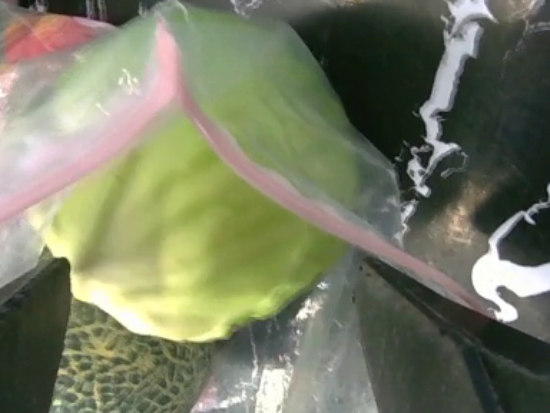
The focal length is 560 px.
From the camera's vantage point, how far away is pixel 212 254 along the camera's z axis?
0.146m

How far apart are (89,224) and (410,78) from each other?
99mm

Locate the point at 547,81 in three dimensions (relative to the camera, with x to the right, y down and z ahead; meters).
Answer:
(0.064, -0.030, 0.140)

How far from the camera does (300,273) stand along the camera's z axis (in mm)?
157

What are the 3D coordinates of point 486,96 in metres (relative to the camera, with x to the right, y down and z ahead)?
(0.054, -0.028, 0.151)

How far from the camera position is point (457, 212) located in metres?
0.165

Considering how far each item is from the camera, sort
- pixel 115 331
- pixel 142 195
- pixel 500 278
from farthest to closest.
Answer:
pixel 115 331
pixel 500 278
pixel 142 195

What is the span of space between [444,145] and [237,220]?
0.063m

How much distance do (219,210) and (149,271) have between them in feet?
0.082

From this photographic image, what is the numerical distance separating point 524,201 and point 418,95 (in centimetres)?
4.0

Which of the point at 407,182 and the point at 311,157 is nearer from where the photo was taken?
the point at 311,157

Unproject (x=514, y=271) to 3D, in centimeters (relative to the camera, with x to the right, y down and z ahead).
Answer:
(6.4, 1.7, 15.8)

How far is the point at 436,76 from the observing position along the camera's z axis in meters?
0.159

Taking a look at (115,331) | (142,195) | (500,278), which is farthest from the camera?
(115,331)

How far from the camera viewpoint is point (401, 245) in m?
0.180

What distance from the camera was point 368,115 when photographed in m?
0.177

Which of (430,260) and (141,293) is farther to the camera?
(430,260)

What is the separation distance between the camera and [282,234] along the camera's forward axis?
5.92 inches

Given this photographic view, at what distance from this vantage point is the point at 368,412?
0.210m

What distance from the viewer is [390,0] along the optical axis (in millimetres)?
162

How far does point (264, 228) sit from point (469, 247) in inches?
2.36

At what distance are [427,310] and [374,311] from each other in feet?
0.087

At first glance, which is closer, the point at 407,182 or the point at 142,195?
the point at 142,195
